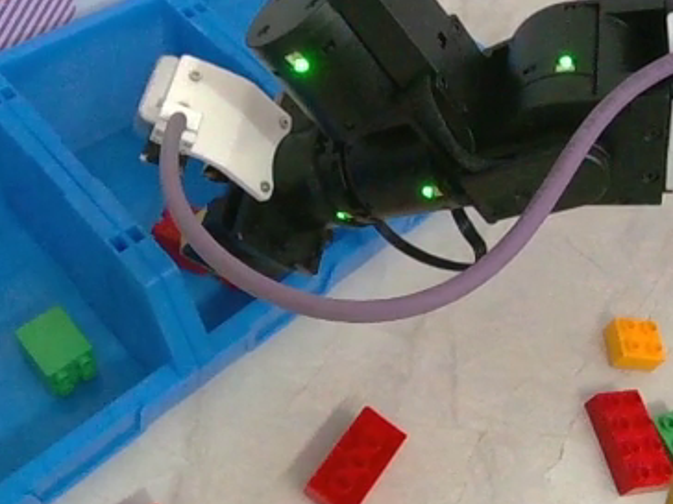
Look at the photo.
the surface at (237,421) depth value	46 cm.
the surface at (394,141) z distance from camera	32 cm.
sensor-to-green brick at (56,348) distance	43 cm.
